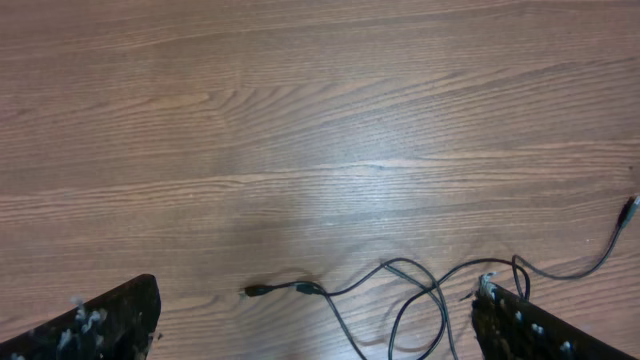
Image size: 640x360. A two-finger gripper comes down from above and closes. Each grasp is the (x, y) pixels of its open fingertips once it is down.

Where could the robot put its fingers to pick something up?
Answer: [[288, 272], [288, 298]]

